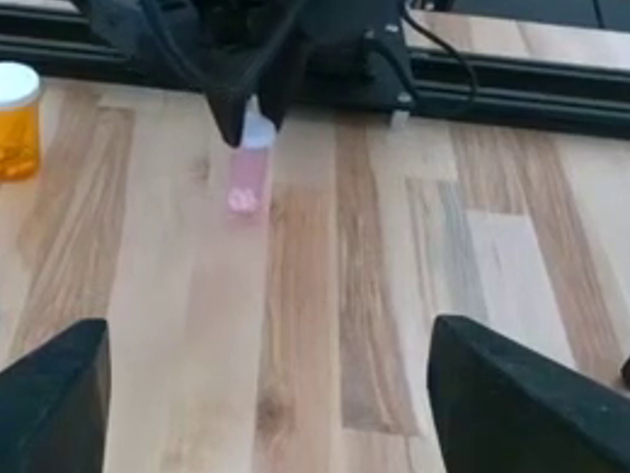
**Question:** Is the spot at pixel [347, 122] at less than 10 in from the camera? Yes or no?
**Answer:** No.

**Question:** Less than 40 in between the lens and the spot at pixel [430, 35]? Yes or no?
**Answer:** Yes.

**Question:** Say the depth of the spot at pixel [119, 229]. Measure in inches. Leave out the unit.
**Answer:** 19.1

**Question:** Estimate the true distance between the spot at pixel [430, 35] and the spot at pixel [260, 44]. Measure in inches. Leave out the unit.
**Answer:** 12.9

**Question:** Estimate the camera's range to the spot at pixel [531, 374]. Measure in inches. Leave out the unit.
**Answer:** 3.5

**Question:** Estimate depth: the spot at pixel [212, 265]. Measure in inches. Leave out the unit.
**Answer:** 18.7

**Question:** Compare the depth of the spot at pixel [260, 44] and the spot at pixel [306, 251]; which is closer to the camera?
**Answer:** spot at pixel [260, 44]

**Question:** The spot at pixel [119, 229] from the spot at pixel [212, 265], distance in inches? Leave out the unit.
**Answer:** 2.6

